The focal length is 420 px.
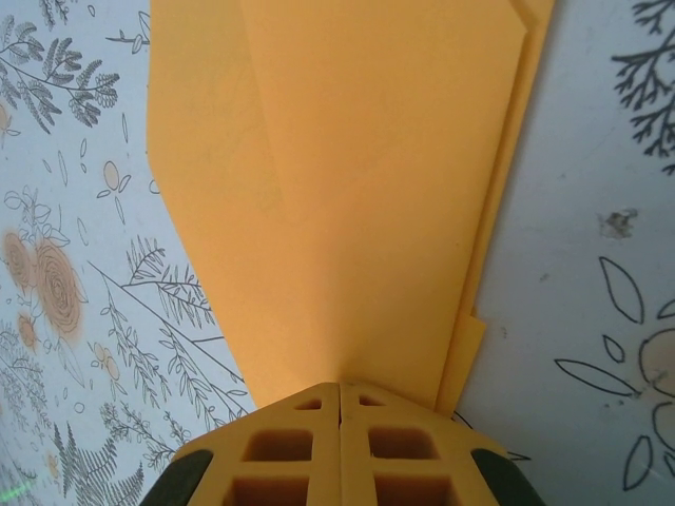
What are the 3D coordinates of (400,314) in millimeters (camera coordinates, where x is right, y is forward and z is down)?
(12, 82, 12)

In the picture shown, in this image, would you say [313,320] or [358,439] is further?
[313,320]

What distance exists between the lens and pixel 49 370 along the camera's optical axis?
0.206 meters

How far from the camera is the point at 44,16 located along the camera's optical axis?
14.1 centimetres

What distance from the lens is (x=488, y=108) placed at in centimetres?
6.5

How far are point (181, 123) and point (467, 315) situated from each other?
0.087m

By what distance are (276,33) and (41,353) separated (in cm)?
20.7

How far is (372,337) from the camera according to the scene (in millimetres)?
87

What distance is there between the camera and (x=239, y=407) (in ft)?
0.393

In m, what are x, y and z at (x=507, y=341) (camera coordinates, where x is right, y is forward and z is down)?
(0.029, 0.072, 0.015)

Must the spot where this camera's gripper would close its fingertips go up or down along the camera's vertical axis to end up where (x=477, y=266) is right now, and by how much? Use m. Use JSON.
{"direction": "up", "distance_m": 0.032}

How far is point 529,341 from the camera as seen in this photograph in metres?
0.069

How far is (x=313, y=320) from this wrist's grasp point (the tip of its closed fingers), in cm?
1.9

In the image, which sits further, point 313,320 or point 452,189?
point 313,320

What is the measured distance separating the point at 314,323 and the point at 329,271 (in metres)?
0.014

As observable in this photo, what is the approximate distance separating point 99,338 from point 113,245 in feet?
0.151

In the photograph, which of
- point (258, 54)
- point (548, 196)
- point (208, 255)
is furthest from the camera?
point (208, 255)

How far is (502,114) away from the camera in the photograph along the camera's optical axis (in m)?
0.064

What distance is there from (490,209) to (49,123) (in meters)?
0.164

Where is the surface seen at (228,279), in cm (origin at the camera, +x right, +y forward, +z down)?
(-3.0, 11.1, 0.7)

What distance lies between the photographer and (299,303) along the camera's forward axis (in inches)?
3.85

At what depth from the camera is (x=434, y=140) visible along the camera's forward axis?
0.232 ft

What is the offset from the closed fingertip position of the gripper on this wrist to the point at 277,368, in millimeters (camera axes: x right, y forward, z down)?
(-16, 13, -4)

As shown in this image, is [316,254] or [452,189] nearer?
[452,189]

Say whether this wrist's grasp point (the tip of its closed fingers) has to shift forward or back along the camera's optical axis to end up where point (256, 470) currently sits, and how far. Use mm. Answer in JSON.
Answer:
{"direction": "back", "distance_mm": 34}

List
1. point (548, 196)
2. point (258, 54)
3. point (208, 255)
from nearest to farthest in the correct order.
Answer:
1. point (548, 196)
2. point (258, 54)
3. point (208, 255)
